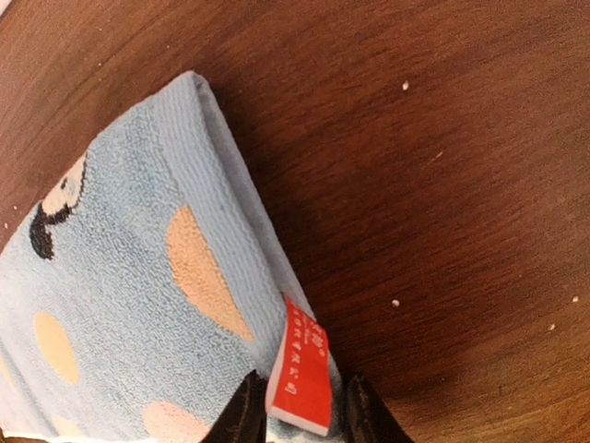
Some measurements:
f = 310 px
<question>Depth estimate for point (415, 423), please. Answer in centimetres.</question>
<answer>roughly 8.9 cm</answer>
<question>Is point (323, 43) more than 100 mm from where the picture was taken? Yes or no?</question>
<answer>no</answer>
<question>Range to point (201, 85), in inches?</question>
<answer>roughly 3.0 in</answer>
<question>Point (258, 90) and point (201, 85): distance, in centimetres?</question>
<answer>roughly 1.6 cm</answer>
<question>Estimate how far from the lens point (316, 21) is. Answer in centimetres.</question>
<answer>roughly 7.6 cm</answer>
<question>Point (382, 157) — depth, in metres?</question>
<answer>roughly 0.079 m</answer>
